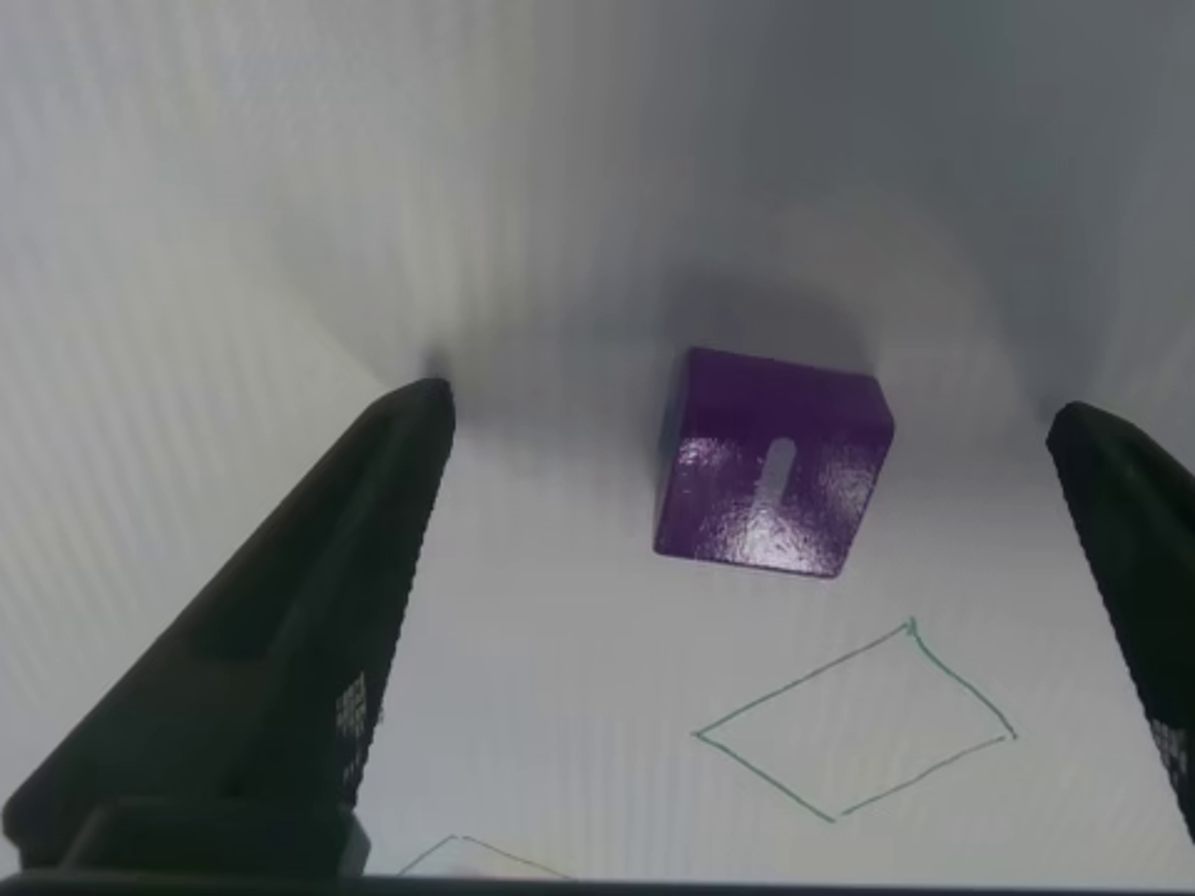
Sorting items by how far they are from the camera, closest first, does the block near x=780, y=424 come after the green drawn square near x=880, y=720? no
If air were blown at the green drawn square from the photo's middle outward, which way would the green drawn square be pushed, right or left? right
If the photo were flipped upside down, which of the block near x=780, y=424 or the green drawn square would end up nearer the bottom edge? the block
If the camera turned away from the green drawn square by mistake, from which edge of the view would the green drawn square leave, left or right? right
